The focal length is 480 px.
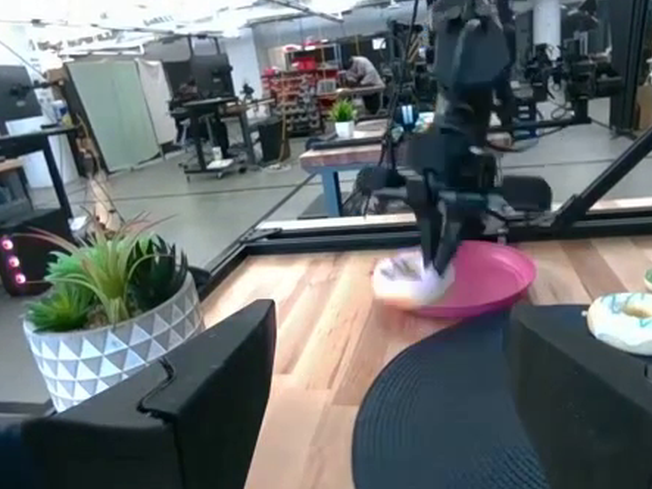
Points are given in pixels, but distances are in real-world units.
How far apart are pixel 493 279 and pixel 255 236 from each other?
0.45 metres

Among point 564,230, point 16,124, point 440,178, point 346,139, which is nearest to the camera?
point 440,178

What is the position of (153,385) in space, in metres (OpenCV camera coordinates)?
(-0.024, 0.019, 0.067)

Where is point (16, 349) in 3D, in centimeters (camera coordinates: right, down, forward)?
(-167.7, 57.3, 267.2)

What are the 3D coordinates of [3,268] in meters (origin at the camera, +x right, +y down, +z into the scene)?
(-2.151, 0.162, 3.292)

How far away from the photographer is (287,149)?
543.3cm

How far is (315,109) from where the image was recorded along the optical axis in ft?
17.30

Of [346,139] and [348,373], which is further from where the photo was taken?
[346,139]

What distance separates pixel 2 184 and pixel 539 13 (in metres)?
4.97

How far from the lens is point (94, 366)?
366 mm

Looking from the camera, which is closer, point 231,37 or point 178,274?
point 178,274

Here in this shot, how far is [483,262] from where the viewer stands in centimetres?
65.7

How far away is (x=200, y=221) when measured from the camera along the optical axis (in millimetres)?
3702

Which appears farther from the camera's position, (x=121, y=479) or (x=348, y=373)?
(x=348, y=373)

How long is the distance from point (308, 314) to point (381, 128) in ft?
5.38

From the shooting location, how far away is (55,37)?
16.671 feet

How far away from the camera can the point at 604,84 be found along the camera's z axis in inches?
60.36

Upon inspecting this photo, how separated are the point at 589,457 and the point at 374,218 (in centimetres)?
84.1

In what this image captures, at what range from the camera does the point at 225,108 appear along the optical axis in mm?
5323

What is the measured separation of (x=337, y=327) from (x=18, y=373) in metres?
2.46

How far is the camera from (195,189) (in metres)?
4.90

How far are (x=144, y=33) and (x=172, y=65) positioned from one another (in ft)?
1.69

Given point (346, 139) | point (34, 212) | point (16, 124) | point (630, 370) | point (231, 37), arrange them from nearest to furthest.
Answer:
point (630, 370) < point (346, 139) < point (34, 212) < point (16, 124) < point (231, 37)
